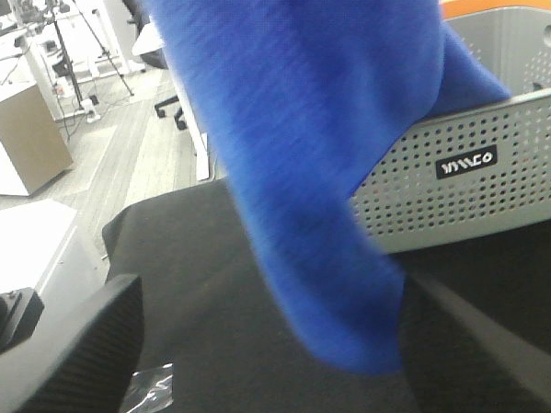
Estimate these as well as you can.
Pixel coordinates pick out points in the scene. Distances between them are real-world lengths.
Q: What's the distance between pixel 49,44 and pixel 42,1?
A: 300 mm
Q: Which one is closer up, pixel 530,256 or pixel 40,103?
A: pixel 530,256
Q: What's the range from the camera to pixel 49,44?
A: 3282 mm
